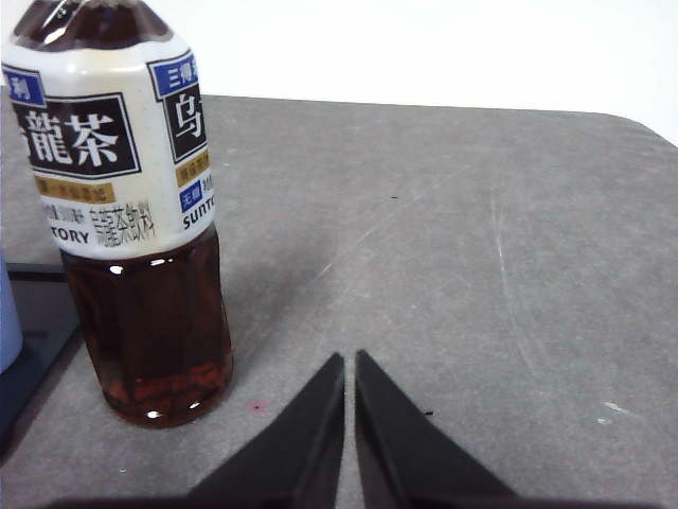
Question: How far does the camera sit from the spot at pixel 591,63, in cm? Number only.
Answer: 65.8

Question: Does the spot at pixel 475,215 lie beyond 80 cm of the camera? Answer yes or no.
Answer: no

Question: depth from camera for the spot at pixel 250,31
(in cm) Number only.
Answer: 62.2

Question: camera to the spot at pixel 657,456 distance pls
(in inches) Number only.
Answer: 9.2

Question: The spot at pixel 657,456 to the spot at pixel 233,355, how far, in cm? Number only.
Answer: 22.4

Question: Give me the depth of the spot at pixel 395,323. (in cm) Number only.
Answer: 30.3

